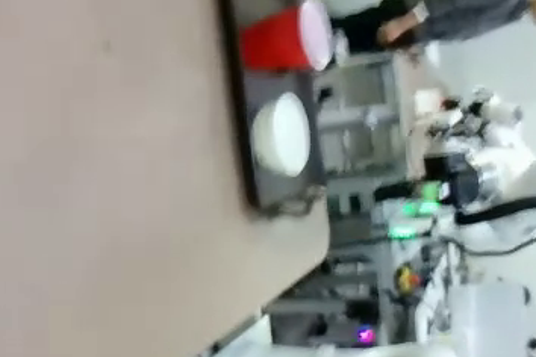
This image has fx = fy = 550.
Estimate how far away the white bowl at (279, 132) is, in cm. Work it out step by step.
True size ≈ 11.2 cm
Edge pixels: (280, 96), (280, 174)
Apparent size = 174 - 96 = 78 px
Distance = focal length * true size / apparent size = 550 * 11.2 / 78 = 79.0 cm
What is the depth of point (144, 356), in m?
0.53
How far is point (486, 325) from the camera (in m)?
2.41
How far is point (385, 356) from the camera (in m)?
0.91
